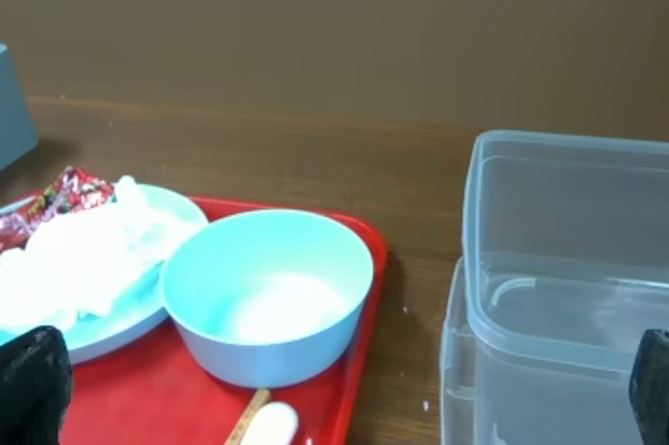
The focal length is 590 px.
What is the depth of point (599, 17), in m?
0.553
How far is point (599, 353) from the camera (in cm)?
20.7
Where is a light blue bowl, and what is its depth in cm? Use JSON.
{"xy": [266, 281], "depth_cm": 38.5}
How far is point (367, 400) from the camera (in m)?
0.313
